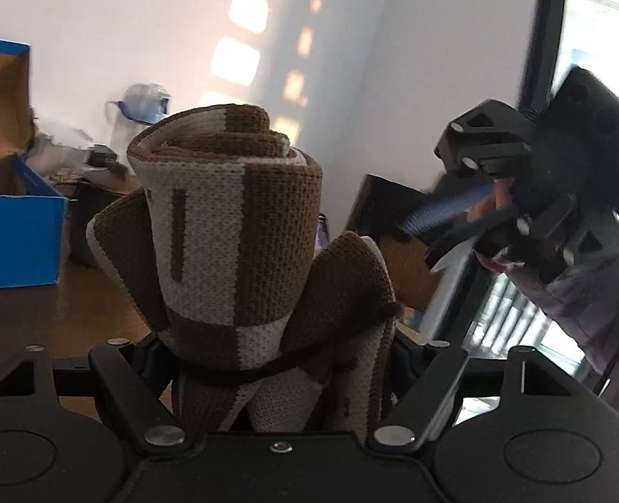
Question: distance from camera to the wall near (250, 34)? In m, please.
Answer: 0.872m.

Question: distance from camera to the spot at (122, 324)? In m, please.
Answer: 0.353m.

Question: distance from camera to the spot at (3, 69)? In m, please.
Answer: 0.465m.

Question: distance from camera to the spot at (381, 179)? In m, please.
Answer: 1.251m.

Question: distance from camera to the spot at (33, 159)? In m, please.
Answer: 0.539m.

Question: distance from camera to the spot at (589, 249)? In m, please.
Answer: 0.185m.

